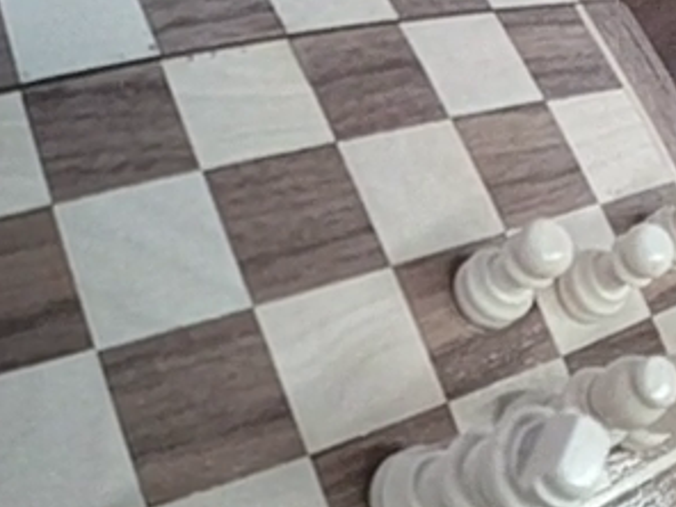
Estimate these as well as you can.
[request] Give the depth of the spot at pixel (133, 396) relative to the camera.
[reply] ~13.0 centimeters
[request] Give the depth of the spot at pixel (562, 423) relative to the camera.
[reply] ~9.5 centimeters
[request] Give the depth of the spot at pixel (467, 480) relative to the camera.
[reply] ~10.8 centimeters
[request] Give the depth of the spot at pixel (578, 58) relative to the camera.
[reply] ~20.2 centimeters
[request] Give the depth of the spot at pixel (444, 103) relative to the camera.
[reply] ~17.8 centimeters
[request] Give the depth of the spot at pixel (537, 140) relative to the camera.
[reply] ~18.4 centimeters
